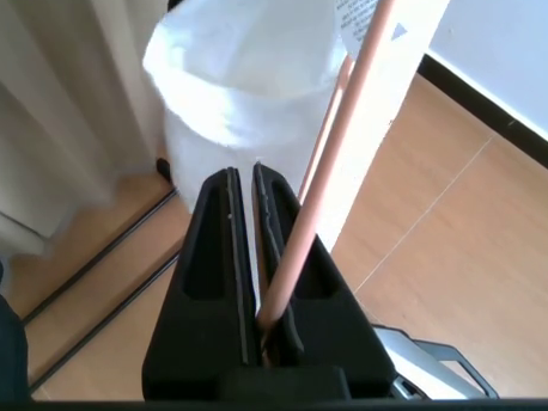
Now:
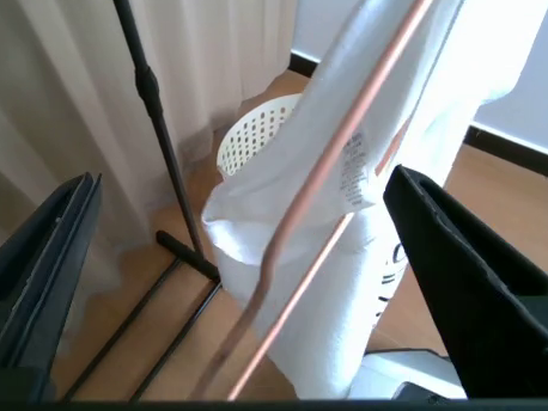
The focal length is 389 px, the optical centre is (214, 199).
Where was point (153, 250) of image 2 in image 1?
[152, 178]
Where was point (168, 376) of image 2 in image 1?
[146, 303]
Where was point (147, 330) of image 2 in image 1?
[134, 256]
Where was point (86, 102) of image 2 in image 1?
[107, 9]
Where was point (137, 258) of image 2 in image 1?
[134, 182]
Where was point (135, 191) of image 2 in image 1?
[144, 115]
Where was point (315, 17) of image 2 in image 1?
out of view
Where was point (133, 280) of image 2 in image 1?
[127, 204]
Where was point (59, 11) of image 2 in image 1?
out of view
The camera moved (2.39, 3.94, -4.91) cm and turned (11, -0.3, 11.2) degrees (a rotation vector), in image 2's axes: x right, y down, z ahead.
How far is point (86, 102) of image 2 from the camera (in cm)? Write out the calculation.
Same point in image 1: (107, 9)
Lens distortion: small
Without the rotation = (107, 9) rotated by (-11, 0.3, -11.2) degrees = (90, 116)
Disparity in y = 116 - 102 = 14 px
Pixels from centre = 116 - 199 = -83 px
Depth = (focal length * move down - pixels from centre * move ahead) / disparity = (389 * 3.94 - (-83) * (-4.91)) / 14 = (1532.66 - 407.53) / 14 = 1125.13 / 14 = 80.4 cm
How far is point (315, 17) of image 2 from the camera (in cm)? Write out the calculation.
Same point in image 1: out of view, so can't triangulate
Depth by eye ≈ 148.1 cm
